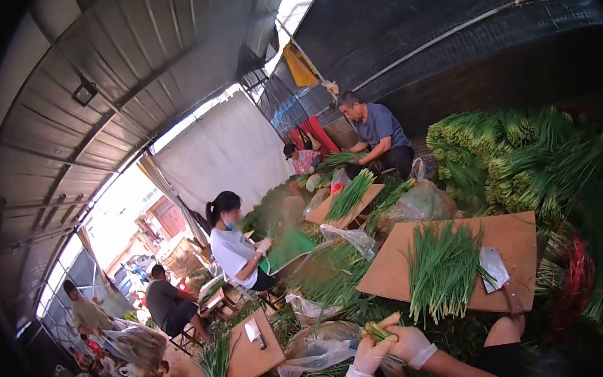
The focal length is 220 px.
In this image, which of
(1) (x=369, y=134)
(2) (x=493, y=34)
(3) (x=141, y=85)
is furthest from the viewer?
(3) (x=141, y=85)

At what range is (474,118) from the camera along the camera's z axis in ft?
3.45

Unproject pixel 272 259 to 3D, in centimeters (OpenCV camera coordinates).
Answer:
(-19.9, 48.3, 144.3)

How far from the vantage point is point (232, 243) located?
132.4cm

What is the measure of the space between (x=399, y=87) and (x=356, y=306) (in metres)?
1.59

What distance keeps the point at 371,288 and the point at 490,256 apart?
1.518 feet

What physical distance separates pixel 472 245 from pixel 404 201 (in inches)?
26.46

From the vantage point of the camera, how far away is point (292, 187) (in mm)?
3282

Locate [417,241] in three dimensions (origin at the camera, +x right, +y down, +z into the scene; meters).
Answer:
(0.466, 0.216, 0.784)

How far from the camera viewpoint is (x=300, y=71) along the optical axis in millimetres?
2147

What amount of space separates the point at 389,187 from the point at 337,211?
58.6cm

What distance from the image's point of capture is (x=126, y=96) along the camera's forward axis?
189.3 cm

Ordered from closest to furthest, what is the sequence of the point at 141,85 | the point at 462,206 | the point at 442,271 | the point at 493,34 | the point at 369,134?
the point at 442,271, the point at 493,34, the point at 462,206, the point at 369,134, the point at 141,85

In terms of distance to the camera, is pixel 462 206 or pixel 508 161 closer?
pixel 508 161

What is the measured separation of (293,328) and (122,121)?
3.19 m

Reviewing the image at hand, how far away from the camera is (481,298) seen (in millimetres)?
399

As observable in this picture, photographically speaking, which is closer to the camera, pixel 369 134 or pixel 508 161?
pixel 508 161

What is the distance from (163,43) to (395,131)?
252.8 cm

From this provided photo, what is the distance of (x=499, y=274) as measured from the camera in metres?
0.41

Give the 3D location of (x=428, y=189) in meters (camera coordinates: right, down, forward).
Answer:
(0.789, 0.008, 1.214)

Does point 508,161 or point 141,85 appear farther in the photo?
point 141,85

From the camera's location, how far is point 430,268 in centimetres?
60.1

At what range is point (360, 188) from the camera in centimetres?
143.4
